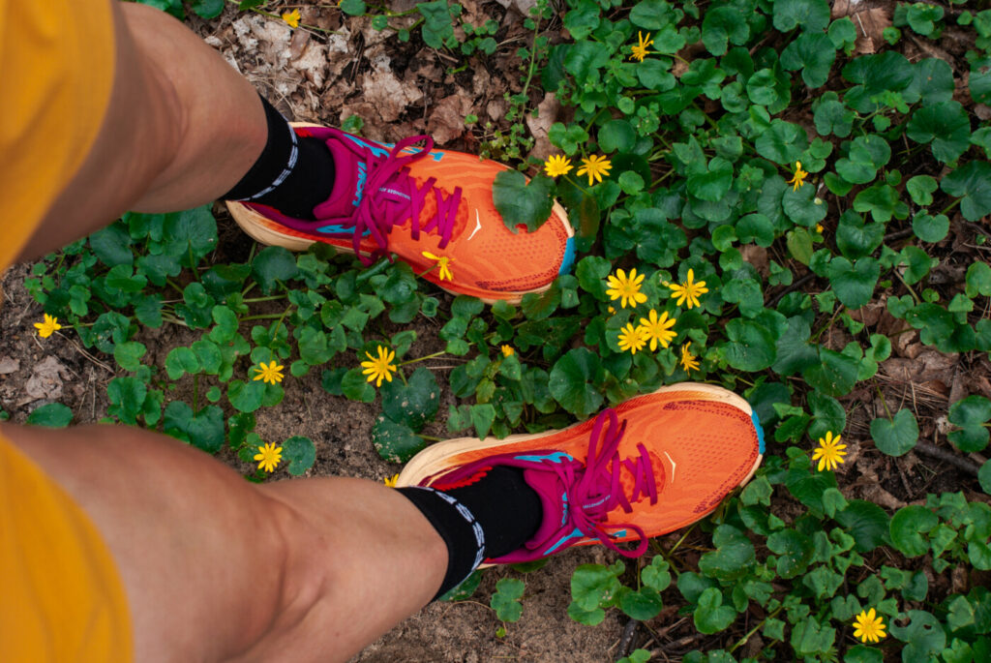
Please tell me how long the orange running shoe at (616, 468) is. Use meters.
Roughly 0.294 meters.
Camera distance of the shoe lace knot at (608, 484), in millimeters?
Roughly 629 millimeters.
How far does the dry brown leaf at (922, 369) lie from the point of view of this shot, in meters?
Roughly 0.645 meters.
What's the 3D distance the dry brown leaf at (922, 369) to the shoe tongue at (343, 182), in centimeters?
Roughly 48.8 centimeters.
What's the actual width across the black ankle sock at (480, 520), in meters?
Roughly 0.074 meters.
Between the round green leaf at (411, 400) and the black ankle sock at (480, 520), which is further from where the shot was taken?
The round green leaf.
